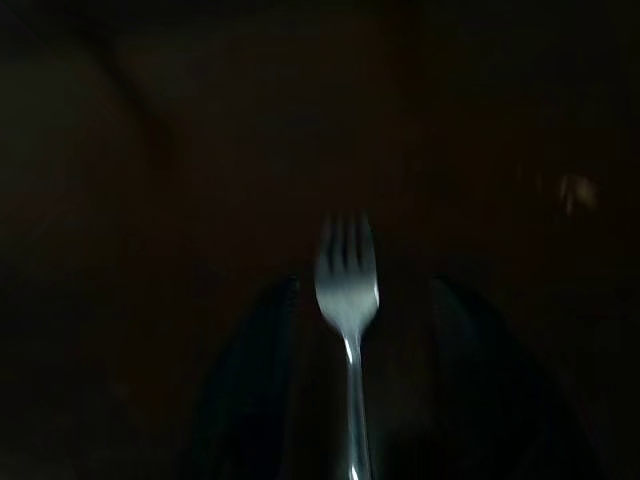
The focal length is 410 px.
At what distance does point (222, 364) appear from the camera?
0.077 metres

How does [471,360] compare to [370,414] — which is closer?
[471,360]

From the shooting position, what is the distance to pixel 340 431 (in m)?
0.105

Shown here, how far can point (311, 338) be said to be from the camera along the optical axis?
11.5 centimetres

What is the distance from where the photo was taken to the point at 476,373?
0.076m

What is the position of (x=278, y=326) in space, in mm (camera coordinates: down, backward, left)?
(18, -82, 9)

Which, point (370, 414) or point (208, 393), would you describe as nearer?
point (208, 393)

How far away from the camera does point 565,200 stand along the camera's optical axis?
0.489ft

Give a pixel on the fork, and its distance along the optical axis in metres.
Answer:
(348,285), 0.120 metres

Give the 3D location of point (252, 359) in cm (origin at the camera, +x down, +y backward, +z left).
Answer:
(2.3, -7.5, 1.3)

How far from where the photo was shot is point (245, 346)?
0.256 feet

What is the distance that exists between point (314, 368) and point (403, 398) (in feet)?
0.081

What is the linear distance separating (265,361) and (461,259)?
7.2 cm

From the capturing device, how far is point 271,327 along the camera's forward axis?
8.1cm

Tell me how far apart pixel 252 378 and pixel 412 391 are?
0.171ft

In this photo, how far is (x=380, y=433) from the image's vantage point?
0.104 metres
